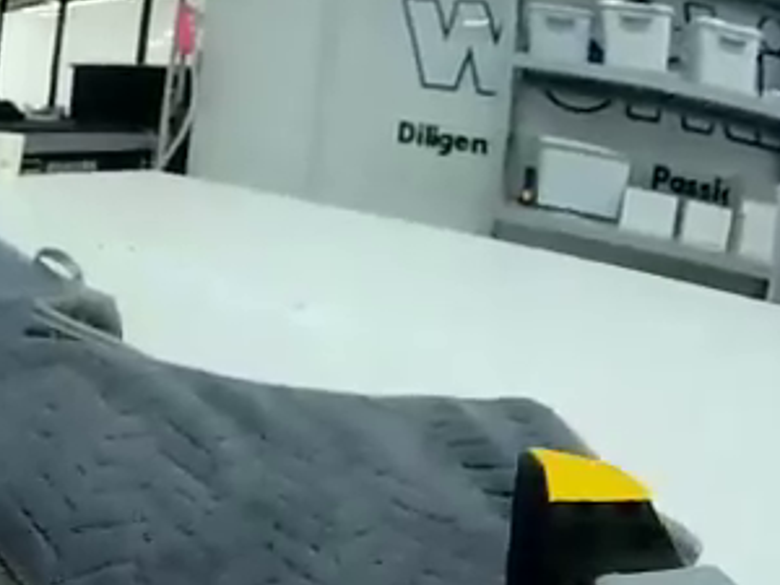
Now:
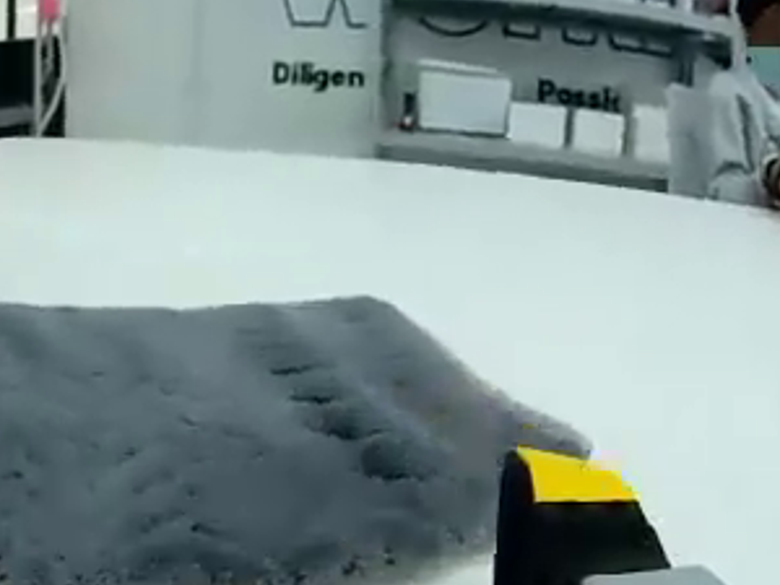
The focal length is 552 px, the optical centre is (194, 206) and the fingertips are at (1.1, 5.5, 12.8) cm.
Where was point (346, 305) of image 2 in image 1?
[510, 405]
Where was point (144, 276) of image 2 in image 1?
[290, 340]
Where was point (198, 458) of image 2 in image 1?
[416, 539]
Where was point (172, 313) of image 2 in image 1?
[369, 400]
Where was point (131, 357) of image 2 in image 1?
[343, 440]
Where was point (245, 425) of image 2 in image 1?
[448, 511]
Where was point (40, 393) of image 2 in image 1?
[268, 468]
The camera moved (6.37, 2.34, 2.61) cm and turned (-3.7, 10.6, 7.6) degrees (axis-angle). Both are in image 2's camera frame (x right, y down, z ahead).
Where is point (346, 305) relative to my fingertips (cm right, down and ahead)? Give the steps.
Same point in image 1: (510, 405)
Lens distortion: too large to triangulate
Depth by eye ≈ 27.0 cm
Right of the camera ≈ 7.7 cm
Down from the camera ≈ 5.0 cm
From the fingertips = (right, down, depth) − fingertips = (7.7, 5.0, 27.0) − (1.1, 5.5, 12.8) = (6.6, -0.5, 14.2) cm
Would closing now pinch that exact spot? no
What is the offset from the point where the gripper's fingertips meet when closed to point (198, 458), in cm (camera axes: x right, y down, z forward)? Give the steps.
Same point in image 1: (416, 539)
Lens distortion: too large to triangulate
Depth by eye ≈ 16.5 cm
Right of the camera ≈ 0.1 cm
Down from the camera ≈ 8.1 cm
From the fingertips = (right, down, depth) − fingertips = (0.1, 8.1, 16.5) − (1.1, 5.5, 12.8) = (-1.0, 2.6, 3.7) cm
Would closing now pinch that exact spot? no
